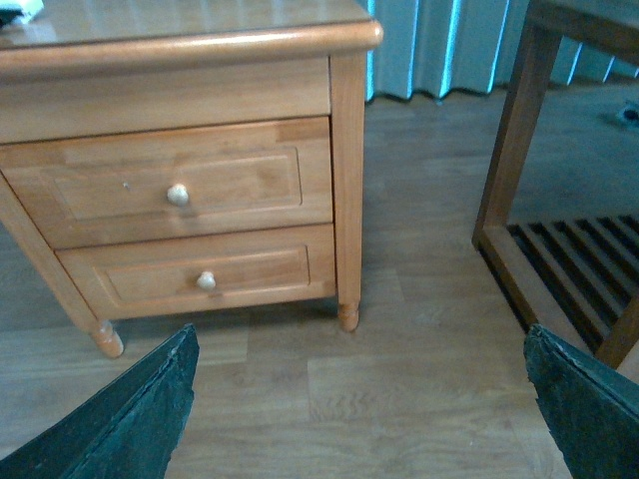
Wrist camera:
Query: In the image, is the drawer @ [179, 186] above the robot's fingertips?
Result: yes
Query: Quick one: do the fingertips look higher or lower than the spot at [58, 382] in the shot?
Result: higher
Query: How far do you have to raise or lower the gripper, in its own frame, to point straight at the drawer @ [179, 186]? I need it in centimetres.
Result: 10 down
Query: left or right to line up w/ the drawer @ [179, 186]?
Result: left
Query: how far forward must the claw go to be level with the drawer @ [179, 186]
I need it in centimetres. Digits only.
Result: 36
